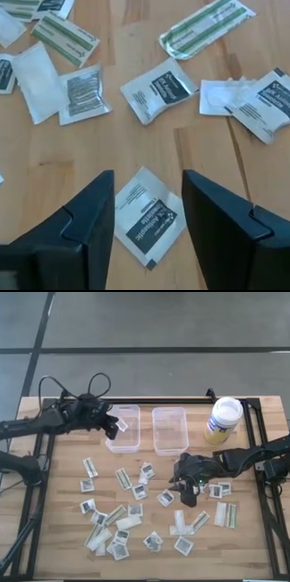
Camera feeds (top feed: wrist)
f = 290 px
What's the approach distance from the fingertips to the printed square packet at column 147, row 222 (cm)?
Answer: 8.0 cm
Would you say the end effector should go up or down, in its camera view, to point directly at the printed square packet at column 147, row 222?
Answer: Down
